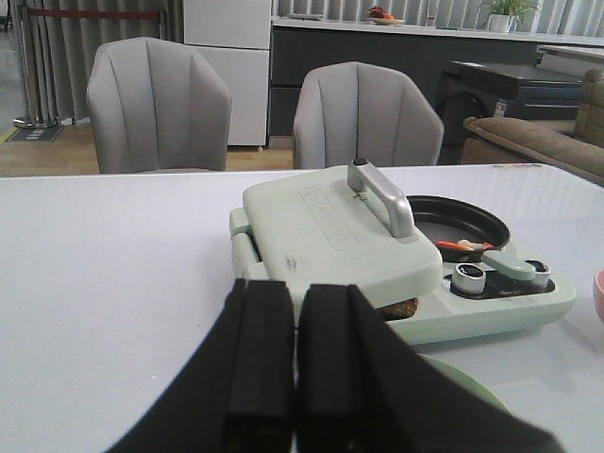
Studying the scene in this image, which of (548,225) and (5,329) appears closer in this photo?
(5,329)

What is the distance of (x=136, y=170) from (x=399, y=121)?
0.954 metres

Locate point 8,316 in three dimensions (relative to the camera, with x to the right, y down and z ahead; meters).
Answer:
(-0.317, 0.120, 0.502)

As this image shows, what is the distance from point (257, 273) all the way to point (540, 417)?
295 millimetres

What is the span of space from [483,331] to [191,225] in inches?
17.44

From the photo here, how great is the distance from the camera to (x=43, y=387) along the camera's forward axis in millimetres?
419

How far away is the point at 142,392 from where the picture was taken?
16.63 inches

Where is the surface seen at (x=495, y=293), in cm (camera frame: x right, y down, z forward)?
(20.7, 9.5, 50.0)

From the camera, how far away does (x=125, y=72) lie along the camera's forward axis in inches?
63.22

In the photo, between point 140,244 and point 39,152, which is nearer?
point 140,244

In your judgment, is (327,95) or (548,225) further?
(327,95)

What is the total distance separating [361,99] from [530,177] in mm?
614

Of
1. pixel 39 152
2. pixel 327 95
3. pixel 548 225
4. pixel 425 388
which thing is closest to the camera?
pixel 425 388

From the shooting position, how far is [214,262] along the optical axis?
62.7 centimetres

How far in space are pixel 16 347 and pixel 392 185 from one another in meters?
0.413

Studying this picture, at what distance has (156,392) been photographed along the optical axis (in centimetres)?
42.4

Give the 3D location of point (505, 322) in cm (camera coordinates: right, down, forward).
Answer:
(21.3, 12.3, 49.1)

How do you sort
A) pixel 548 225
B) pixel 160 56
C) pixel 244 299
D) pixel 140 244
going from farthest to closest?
pixel 160 56 > pixel 548 225 > pixel 140 244 > pixel 244 299

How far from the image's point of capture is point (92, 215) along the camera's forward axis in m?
0.727

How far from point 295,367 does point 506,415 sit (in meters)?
0.045

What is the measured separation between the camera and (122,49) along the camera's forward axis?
1.604 meters

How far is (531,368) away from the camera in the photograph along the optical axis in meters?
0.488

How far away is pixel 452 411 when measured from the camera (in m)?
0.065
